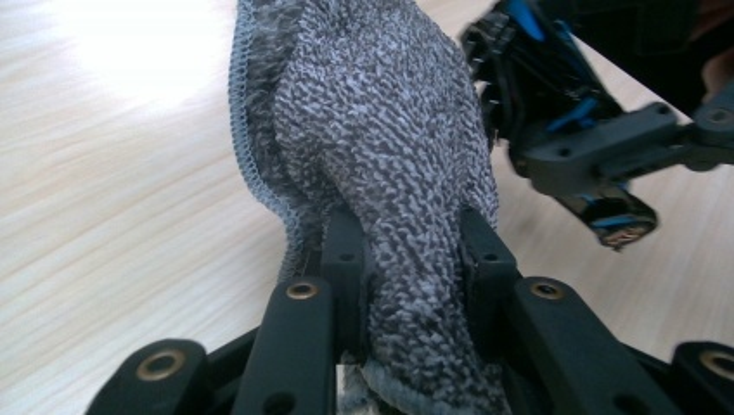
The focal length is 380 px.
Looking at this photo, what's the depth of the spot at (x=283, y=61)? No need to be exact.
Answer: 9 centimeters
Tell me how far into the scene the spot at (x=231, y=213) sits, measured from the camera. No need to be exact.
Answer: 21 centimeters
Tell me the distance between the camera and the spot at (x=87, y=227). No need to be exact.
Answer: 19 centimeters
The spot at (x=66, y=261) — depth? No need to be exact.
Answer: 18 centimeters
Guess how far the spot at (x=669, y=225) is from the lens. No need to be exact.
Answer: 30 centimeters
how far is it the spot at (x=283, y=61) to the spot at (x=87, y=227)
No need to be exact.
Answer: 16 centimeters
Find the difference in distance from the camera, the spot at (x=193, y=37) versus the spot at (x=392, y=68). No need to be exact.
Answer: 18 centimeters
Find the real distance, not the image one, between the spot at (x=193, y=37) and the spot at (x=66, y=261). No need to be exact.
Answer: 18 centimeters
